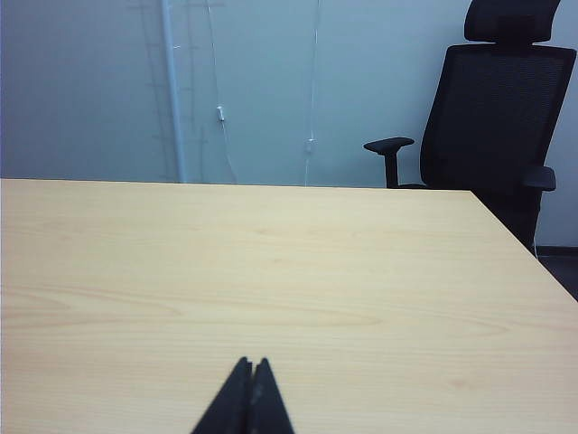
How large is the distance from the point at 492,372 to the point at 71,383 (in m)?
0.340

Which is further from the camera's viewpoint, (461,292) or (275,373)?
(461,292)

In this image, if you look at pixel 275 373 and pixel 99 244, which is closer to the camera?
pixel 275 373

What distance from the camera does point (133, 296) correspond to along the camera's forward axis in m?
0.434

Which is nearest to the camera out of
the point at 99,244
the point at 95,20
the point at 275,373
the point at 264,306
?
the point at 275,373

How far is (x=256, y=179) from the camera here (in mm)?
2078

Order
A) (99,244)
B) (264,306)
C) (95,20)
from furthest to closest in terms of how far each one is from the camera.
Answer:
1. (95,20)
2. (99,244)
3. (264,306)

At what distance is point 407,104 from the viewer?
1.948 meters

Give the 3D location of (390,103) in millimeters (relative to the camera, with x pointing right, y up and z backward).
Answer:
(455, 529, -1944)

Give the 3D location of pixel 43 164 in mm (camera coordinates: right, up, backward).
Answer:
(-1236, 254, -2038)

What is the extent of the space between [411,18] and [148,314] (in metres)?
1.804

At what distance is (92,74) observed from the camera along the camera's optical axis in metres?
1.892

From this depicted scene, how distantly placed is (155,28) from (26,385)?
182.0 centimetres

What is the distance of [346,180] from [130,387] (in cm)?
182.8

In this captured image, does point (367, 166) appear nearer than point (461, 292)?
No

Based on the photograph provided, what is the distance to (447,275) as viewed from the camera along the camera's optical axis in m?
0.482

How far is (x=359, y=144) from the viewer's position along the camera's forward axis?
2013 mm

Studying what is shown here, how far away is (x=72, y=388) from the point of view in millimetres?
320

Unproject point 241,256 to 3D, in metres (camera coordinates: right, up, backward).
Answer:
(-0.066, -0.051, -0.517)

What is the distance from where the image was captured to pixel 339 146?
6.617 ft

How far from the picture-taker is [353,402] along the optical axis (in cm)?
31.1

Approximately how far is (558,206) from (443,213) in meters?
1.864

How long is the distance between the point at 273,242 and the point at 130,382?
26.5 cm
